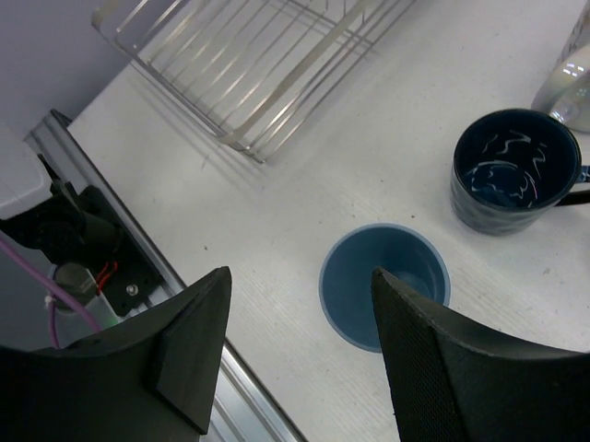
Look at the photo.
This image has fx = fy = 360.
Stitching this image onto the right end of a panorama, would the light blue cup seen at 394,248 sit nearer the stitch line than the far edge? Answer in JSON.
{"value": "no"}
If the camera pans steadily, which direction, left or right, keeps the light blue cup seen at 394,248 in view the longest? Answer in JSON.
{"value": "right"}
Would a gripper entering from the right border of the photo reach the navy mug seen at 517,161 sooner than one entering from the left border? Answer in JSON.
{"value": "yes"}
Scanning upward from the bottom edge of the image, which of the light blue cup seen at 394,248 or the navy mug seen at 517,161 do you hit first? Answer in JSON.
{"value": "the light blue cup"}
